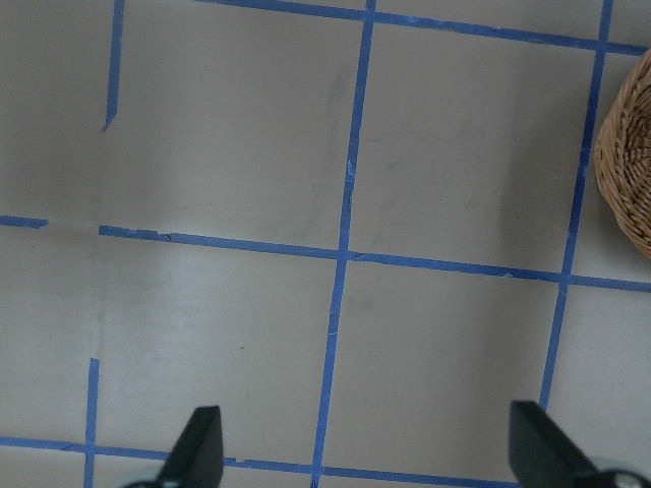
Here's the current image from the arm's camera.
Prompt: Determine if the end effector, advanced 16 inches along its pointing direction, would still be short of the basket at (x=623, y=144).
Response: no

Prompt: Looking at the gripper, is the basket off to its left or its right?
Response: right

Prompt: Up or down in the image to point at the basket?
Response: up

